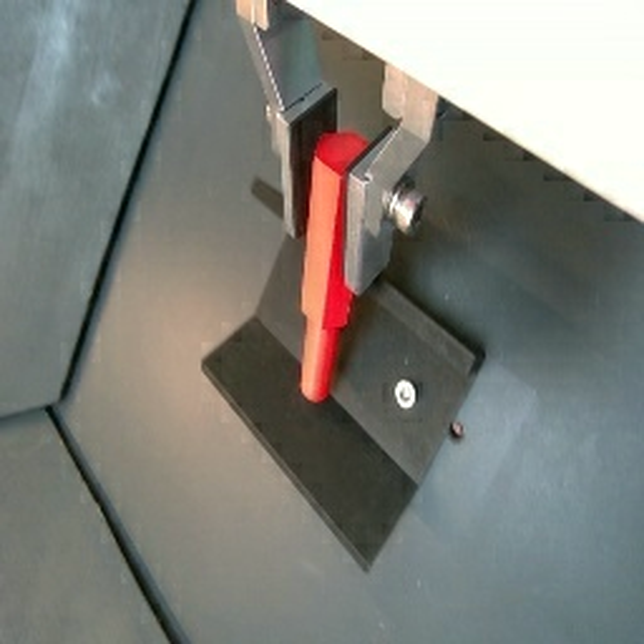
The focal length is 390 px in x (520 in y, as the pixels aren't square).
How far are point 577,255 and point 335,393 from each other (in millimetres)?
123

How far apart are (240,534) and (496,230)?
200mm

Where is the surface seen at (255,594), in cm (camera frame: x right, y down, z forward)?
(-3.7, 12.7, 24.2)

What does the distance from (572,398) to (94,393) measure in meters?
0.336

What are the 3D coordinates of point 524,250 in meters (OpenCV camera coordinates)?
(0.096, -0.025, 0.179)

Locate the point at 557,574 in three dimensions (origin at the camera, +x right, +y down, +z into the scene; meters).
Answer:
(0.105, 0.083, 0.169)

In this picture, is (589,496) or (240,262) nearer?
(589,496)

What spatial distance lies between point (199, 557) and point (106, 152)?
23.3 cm

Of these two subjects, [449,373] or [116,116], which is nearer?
[449,373]

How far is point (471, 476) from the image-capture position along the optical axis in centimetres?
18.6

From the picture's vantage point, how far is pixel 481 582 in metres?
0.182

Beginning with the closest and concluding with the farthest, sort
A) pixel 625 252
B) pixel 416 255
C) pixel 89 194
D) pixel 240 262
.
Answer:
pixel 625 252
pixel 416 255
pixel 240 262
pixel 89 194

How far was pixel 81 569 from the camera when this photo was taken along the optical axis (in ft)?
0.936

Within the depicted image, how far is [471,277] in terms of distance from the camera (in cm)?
19.0

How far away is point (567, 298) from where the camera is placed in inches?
6.72

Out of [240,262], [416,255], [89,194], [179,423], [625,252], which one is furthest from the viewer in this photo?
[89,194]

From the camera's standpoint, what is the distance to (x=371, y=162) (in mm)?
114

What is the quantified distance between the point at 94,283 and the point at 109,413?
81 millimetres

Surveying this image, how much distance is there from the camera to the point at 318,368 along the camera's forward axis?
19.2 cm

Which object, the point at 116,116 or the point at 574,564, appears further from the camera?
the point at 116,116

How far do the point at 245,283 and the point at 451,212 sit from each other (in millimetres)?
130

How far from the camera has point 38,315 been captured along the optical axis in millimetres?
316

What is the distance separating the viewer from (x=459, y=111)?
196mm
